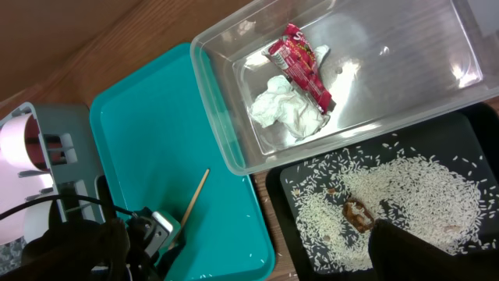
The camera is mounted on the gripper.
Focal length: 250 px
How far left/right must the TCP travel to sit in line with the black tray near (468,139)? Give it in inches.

Right 10.3 inches

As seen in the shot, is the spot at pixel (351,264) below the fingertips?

Yes

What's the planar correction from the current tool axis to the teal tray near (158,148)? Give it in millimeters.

Left 169 millimeters; down 142 millimeters

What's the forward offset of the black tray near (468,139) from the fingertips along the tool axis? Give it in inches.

7.9 inches

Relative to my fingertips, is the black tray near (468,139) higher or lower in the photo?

Higher

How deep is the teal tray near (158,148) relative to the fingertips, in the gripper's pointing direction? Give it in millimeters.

352 millimeters

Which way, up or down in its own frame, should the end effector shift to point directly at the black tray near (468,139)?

Down

